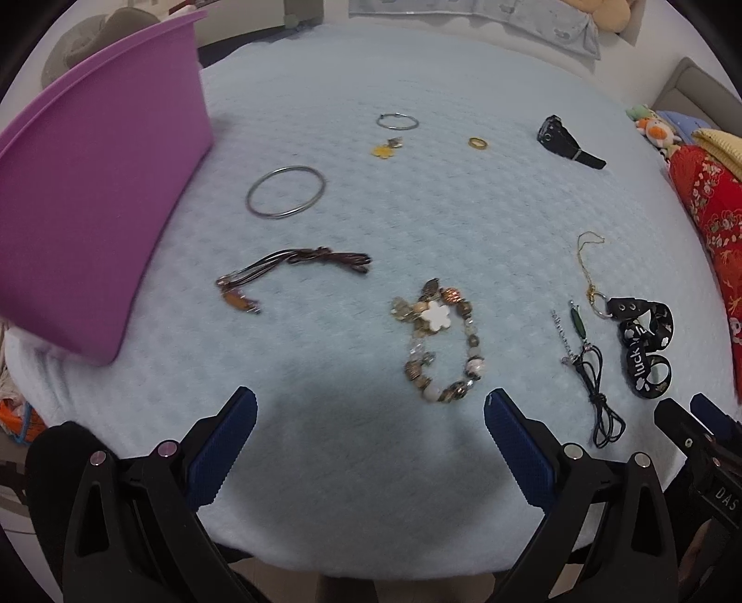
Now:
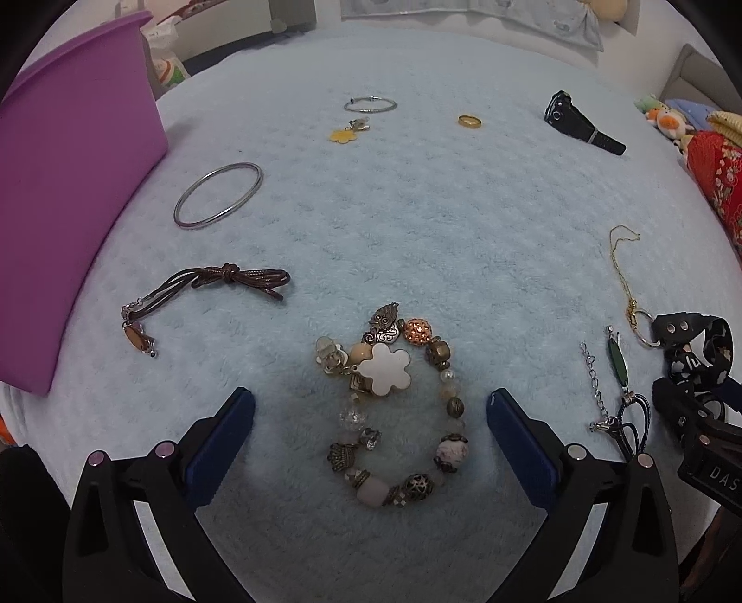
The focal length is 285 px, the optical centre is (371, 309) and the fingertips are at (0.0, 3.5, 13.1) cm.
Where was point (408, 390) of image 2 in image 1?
[448, 329]
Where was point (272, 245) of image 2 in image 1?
[349, 236]
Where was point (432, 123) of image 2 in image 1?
[449, 144]
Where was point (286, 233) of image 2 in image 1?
[358, 228]
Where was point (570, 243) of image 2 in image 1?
[547, 244]
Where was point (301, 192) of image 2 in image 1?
[361, 198]
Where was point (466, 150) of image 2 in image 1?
[476, 170]
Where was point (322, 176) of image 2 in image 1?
[375, 186]
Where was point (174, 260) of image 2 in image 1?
[261, 243]
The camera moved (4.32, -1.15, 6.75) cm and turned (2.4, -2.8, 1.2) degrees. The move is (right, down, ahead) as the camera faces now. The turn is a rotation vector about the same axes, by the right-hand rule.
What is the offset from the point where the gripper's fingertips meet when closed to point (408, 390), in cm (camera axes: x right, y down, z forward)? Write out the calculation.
In image 1: (448, 329)
Lens distortion: small
With the camera's turn undone = (448, 329) rotated by (-2.4, 2.8, -1.2) degrees = (464, 340)
Disparity in x = 464 - 408 = 56 px
Pixels from centre = 464 - 371 = 93 px
Depth = (focal length · move right - pixels from centre · move ahead) / disparity = (285 · 4.32 - 93 · 6.75) / 56 = (1231.2 - 627.75) / 56 = 603.45 / 56 = 10.8 cm
Right of the camera = (x - centre x) · depth / focal length = (408 - 371) · 10.8 / 285 = 1.4 cm
Down from the camera = (y - centre y) · depth / focal length = (390 - 309) · 10.8 / 285 = 3.1 cm
From the fingertips = (right, down, depth) - fingertips = (1.4, 3.1, 10.8) - (0.0, 3.5, 13.1) = (1.4, -0.4, -2.3) cm
Is that point where the fingertips would close? yes
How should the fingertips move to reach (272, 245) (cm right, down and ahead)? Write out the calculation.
In image 1: (349, 236)
Lens distortion: small
With the camera's turn undone = (349, 236) rotated by (-2.4, 2.8, -1.2) degrees = (362, 249)
Disparity in x = 362 - 272 = 90 px
Pixels from centre = 362 - 371 = -9 px
Depth = (focal length · move right - pixels from centre · move ahead) / disparity = (285 · 4.32 - (-9) · 6.75) / 90 = (1231.2 - (-60.75)) / 90 = 1291.95 / 90 = 14.4 cm
Right of the camera ≈ -5.3 cm
Down from the camera ≈ -3.4 cm
From the fingertips = (right, down, depth) - fingertips = (-5.3, -3.4, 14.4) - (0.0, 3.5, 13.1) = (-5.3, -6.9, 1.3) cm
Is that point where the fingertips would close? no
